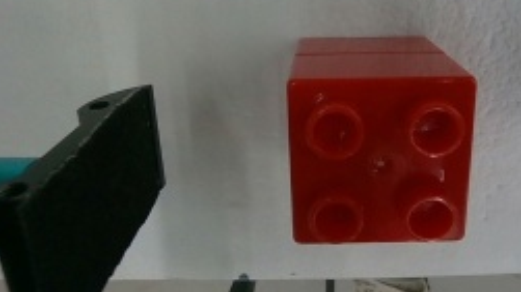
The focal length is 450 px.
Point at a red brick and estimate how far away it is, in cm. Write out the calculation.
Pixel: (380, 141)
Endpoints: (289, 140), (472, 140)
Size in the image = 472 - 289 = 183 px
True size ≈ 3.1 cm
Depth = focal length * true size / size in the image = 450 * 3.1 / 183 = 7.6 cm
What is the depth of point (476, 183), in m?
0.125
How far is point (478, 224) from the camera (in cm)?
12.8
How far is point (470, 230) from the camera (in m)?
0.128
